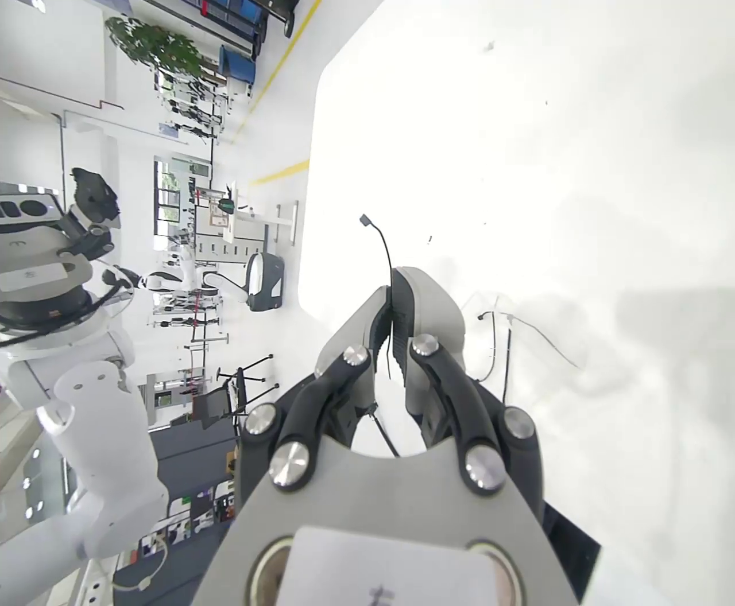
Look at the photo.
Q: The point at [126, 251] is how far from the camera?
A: 5.0 metres
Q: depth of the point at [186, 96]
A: 4.7 metres
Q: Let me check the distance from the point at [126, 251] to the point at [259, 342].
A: 3.8 metres
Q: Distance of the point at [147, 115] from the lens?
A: 4.8 metres
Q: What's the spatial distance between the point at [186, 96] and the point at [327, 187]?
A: 6.4 metres
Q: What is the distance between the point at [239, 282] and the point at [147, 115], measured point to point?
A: 4.3 metres
